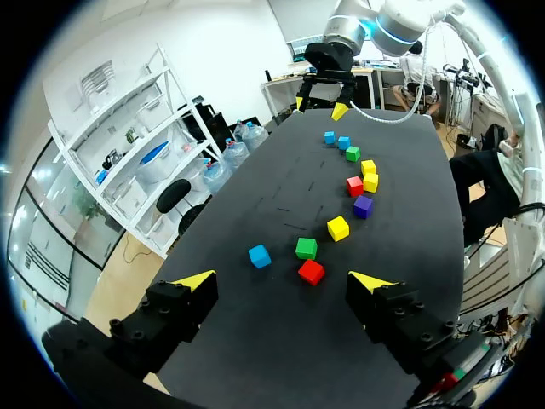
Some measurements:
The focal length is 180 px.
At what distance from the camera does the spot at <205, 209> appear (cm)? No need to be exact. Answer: ~53 centimetres
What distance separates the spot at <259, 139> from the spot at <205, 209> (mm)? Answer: ~1529 millimetres
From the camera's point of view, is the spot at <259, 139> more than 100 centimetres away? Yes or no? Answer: yes
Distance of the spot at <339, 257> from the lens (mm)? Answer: ~302 millimetres
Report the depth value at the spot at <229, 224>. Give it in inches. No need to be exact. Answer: ~18 inches
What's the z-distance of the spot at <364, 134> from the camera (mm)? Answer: ~537 millimetres
